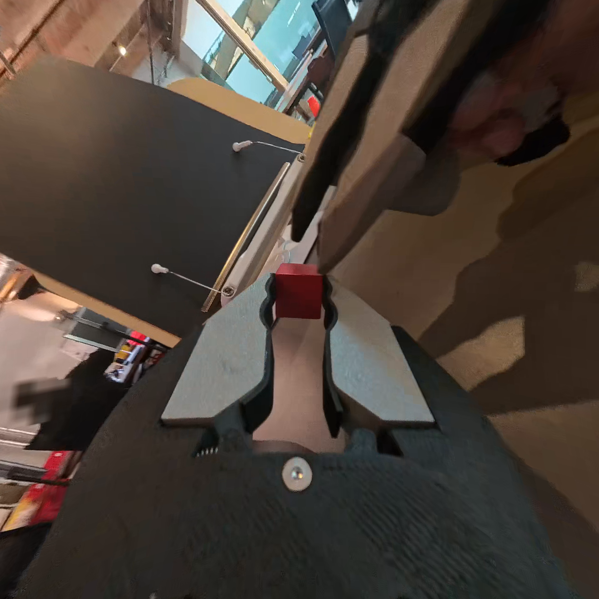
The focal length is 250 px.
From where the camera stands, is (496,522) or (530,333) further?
(530,333)

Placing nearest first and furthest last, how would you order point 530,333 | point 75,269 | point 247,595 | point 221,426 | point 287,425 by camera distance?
point 247,595, point 221,426, point 530,333, point 287,425, point 75,269

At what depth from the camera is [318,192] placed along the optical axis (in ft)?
0.469

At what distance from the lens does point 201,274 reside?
0.925 feet

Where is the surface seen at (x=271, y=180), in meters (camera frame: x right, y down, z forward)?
(-0.035, -0.151, 0.319)

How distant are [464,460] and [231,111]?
430 mm

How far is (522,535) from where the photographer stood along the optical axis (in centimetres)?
4.5

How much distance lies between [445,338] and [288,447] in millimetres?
158

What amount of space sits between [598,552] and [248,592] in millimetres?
127

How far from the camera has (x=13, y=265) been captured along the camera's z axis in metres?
3.908

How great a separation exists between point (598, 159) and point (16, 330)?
24.286 feet

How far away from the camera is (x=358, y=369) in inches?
3.02

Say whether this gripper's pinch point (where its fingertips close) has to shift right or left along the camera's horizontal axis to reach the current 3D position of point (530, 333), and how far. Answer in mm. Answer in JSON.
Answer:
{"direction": "right", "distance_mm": 119}

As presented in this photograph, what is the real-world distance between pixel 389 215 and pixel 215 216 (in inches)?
7.87

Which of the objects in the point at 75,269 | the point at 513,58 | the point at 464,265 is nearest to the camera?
the point at 513,58

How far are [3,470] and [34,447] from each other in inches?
10.07

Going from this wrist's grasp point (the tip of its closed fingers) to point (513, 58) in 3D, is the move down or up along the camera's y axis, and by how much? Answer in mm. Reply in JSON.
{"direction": "up", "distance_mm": 67}

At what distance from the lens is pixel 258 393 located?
70 millimetres

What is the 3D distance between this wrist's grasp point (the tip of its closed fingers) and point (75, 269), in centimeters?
27.5

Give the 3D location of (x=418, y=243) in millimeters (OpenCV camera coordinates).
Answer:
(103, -48, 218)

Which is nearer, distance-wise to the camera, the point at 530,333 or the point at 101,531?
the point at 101,531

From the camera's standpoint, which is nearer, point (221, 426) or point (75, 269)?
point (221, 426)

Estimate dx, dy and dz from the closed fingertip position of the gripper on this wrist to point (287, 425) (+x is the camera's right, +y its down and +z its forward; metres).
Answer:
(-0.011, 0.133, 0.082)

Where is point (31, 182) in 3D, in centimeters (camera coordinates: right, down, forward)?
(-32.4, -14.1, 30.4)

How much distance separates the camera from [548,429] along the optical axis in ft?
0.353

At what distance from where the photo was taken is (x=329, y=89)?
0.135m

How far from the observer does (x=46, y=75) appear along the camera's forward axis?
0.360 meters
